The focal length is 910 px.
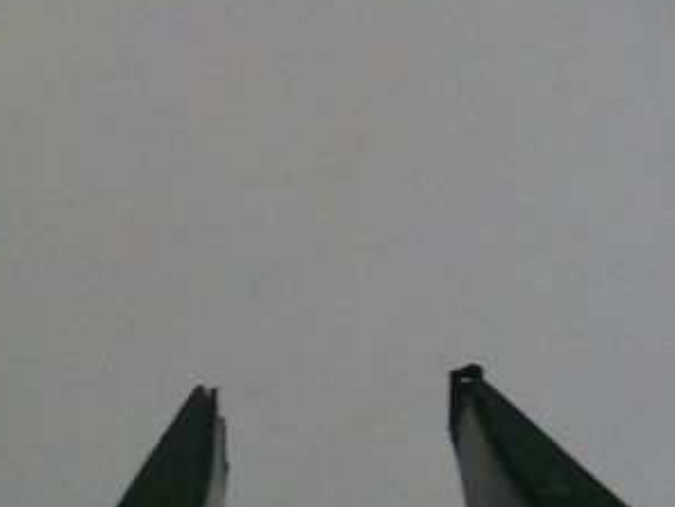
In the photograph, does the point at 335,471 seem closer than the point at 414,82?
Yes

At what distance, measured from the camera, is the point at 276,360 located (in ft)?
0.996

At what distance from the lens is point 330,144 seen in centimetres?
34.6

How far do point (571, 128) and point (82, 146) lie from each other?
18.7cm

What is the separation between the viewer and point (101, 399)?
29.7 cm

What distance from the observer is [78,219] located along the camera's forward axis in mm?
329

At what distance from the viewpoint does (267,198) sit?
0.334 metres

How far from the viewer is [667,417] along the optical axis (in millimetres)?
295

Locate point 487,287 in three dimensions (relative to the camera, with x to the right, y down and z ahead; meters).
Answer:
(0.050, 0.011, 0.317)

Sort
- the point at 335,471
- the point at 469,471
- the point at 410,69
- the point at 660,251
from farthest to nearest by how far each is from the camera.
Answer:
1. the point at 410,69
2. the point at 660,251
3. the point at 335,471
4. the point at 469,471

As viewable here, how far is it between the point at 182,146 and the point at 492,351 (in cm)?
13.7

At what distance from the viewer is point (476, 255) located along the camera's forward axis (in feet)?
1.060

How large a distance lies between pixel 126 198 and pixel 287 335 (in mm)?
83

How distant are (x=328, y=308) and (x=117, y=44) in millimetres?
151

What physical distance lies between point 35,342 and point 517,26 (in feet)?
0.744

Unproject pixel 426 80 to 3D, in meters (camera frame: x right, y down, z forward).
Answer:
(0.034, -0.068, 0.361)

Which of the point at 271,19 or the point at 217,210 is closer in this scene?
the point at 217,210

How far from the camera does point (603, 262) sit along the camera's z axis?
0.322 meters

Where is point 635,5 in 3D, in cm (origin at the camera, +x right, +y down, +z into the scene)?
(12.1, -10.2, 38.1)

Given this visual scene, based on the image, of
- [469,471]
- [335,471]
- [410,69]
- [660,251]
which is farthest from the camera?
[410,69]

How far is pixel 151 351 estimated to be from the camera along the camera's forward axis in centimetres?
30.5

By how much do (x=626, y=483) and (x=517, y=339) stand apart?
0.053 metres
